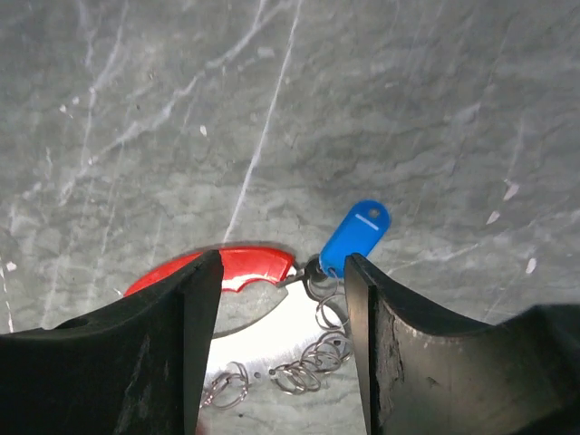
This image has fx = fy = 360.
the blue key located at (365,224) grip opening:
2.2 cm
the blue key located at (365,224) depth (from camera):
18.9 cm
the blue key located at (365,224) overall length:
4.9 cm
